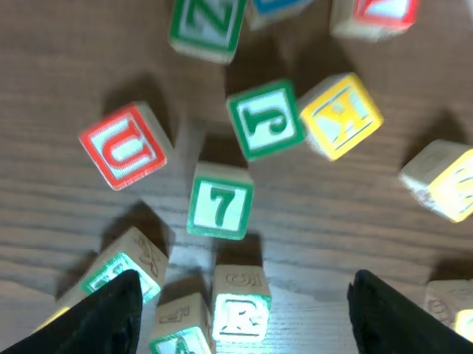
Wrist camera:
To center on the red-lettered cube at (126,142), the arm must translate left.
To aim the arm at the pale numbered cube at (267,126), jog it 0.5 in to the right and 0.9 in up.
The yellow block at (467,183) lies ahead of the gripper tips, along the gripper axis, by 3.2 in.
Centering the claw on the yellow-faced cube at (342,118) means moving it 1.9 in to the right and 1.1 in up.
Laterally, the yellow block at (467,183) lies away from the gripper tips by 4.7 in to the right.
